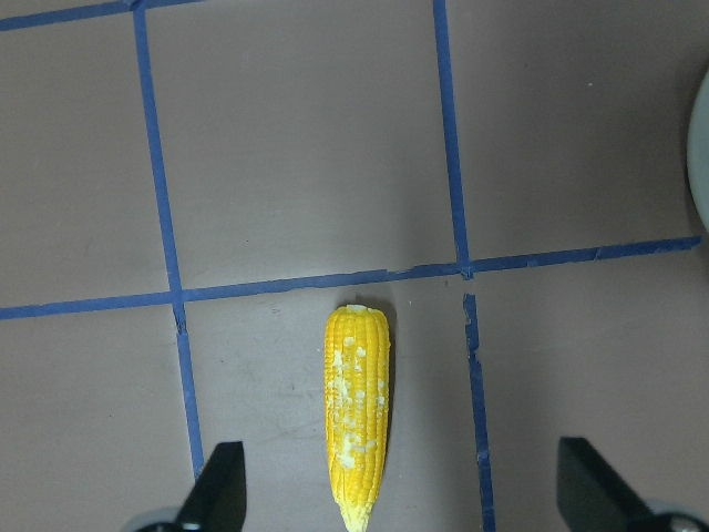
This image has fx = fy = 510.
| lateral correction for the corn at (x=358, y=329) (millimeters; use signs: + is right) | -12 |
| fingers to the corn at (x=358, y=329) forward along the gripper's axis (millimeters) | 216 |
